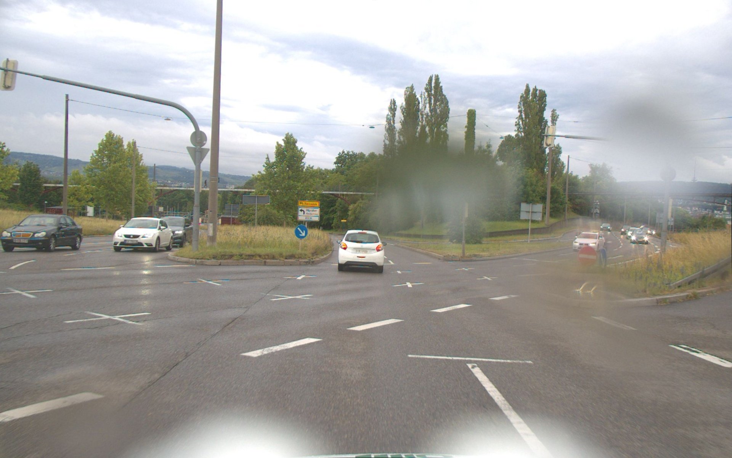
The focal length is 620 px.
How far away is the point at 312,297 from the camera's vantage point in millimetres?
13921

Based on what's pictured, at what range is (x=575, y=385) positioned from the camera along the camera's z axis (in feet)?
20.7

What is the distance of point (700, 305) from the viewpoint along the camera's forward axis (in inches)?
525

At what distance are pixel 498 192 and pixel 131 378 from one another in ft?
250

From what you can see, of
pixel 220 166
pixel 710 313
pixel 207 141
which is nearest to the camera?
pixel 710 313

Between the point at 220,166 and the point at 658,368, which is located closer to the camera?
the point at 658,368

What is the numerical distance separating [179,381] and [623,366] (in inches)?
198

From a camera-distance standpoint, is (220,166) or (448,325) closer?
(448,325)

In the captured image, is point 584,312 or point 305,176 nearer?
point 584,312

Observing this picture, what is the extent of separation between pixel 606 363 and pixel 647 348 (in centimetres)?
158

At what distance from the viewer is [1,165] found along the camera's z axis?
45.7 m

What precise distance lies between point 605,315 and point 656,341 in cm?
290

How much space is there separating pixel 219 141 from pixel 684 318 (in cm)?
1950

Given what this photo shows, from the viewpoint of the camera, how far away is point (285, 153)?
6661 centimetres

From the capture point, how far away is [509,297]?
1541 cm

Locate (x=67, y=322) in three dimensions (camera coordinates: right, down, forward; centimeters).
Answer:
(-446, 136, 903)

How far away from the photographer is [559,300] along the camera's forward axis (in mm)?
14459

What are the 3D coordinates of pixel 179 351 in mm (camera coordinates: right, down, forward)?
(-2356, 1468, 7530)

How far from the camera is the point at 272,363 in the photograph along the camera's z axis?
6962 millimetres

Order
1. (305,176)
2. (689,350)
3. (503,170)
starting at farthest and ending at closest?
(503,170), (305,176), (689,350)

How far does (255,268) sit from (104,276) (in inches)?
256

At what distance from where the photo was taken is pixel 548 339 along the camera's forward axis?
9.19m

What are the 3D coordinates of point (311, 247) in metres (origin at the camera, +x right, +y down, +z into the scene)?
(-2.80, 0.96, 28.42)
